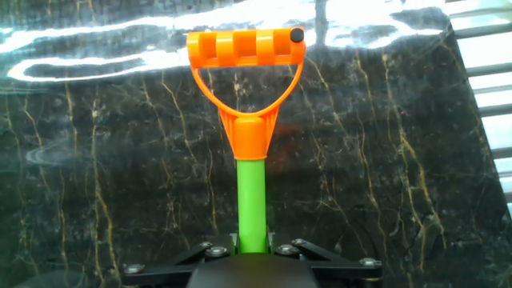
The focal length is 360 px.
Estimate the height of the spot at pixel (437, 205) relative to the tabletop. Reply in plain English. Relative to the tabletop, the height of the spot at pixel (437, 205) is 0.0 inches.
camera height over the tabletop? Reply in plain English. The lens's height over the tabletop is 13.4 inches.
